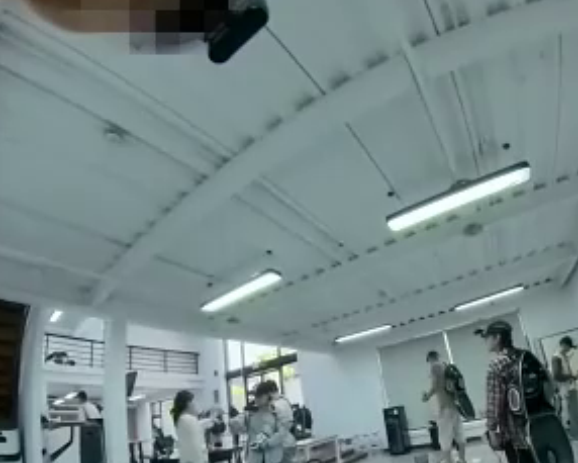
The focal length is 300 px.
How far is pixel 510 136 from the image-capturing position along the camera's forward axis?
6.677 ft

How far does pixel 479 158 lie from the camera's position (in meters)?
2.260

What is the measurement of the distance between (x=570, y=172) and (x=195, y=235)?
3.684 meters

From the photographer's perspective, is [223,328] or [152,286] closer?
[152,286]

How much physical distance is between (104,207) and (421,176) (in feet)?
8.660

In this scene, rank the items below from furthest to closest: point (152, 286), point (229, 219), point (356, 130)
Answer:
1. point (152, 286)
2. point (229, 219)
3. point (356, 130)

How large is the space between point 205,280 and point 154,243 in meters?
1.157

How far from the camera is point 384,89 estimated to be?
5.364 feet

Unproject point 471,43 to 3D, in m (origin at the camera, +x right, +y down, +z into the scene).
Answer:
(0.882, -1.041, 1.382)

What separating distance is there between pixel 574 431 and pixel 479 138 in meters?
4.419

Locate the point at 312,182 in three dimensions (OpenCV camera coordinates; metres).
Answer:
(0.180, -0.390, 2.506)

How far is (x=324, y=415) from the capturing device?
420.8 centimetres

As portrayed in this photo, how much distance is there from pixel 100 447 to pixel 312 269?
3501mm

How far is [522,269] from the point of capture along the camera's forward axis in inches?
147.14

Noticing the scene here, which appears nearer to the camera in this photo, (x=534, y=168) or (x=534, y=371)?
(x=534, y=371)

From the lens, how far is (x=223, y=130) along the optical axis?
2.064m

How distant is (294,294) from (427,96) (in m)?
2.978

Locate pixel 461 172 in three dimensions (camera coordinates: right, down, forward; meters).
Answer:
(1.438, -0.564, 2.406)

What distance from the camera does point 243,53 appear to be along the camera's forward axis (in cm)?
165.0

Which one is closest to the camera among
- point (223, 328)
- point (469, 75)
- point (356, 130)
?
point (469, 75)

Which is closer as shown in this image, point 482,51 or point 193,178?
point 482,51

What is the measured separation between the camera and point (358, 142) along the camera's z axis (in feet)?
7.135

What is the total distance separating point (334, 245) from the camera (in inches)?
131.25
